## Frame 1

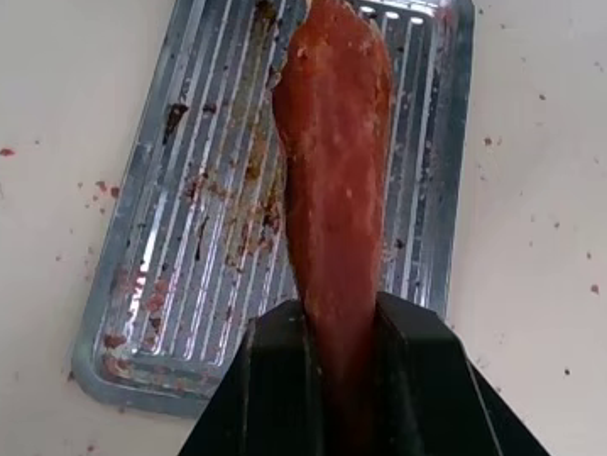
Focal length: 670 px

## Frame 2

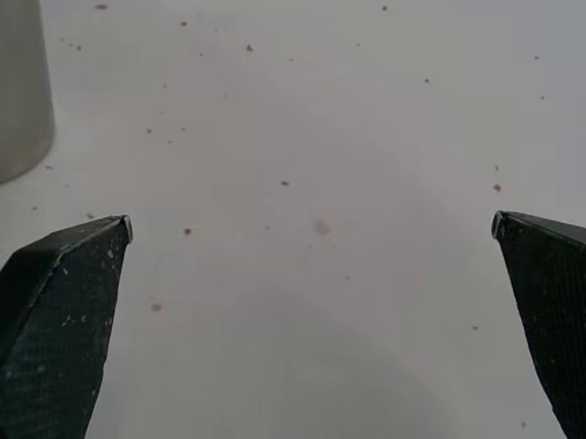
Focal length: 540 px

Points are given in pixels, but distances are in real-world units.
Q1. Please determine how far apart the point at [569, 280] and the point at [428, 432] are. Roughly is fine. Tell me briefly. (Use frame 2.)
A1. It comes to 0.06 metres.

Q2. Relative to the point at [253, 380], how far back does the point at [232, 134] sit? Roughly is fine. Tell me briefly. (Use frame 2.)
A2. That's about 0.06 metres.

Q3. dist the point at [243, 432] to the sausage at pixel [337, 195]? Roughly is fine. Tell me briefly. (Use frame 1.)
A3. It's about 0.04 metres.

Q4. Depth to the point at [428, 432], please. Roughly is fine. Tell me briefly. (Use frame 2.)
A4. I'd estimate 0.12 metres.

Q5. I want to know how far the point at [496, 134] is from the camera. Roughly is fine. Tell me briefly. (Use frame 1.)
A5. It's roughly 0.30 metres from the lens.

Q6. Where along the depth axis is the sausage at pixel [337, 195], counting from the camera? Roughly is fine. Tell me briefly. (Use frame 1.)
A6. Its depth is about 0.09 metres.

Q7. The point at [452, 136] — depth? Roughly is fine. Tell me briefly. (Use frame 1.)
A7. It's about 0.29 metres away.

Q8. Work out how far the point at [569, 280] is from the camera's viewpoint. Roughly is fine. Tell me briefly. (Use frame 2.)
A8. Roughly 0.08 metres.

